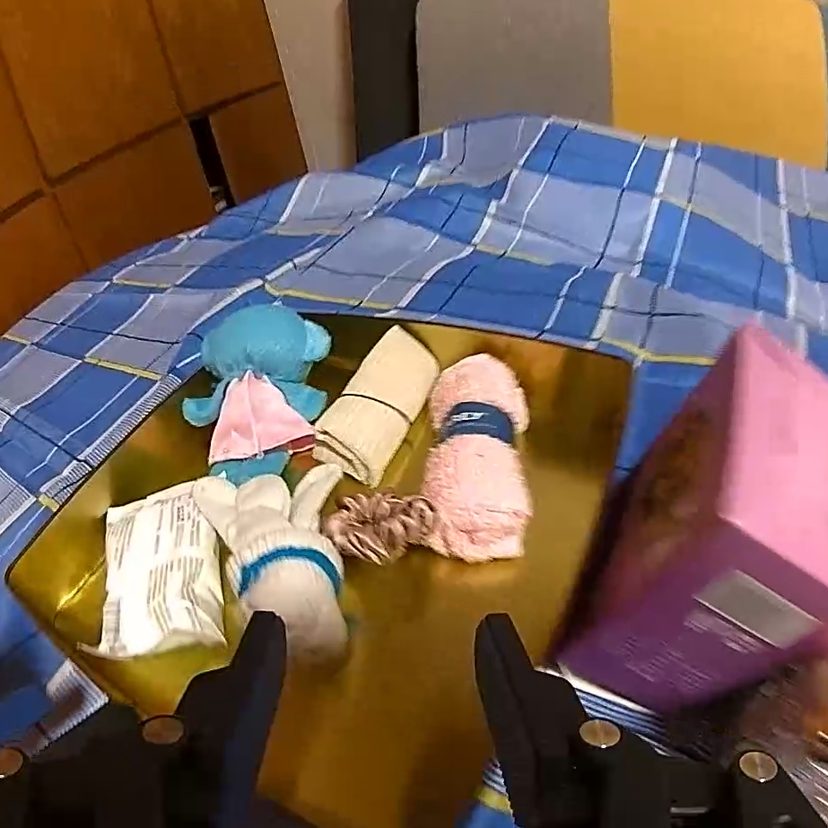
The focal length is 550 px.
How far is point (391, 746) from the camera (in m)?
0.218
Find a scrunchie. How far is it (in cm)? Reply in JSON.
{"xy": [379, 523], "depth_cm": 24.5}
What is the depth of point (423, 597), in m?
0.267
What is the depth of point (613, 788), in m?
0.062
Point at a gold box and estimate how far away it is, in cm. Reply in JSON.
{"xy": [425, 658], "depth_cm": 24.4}
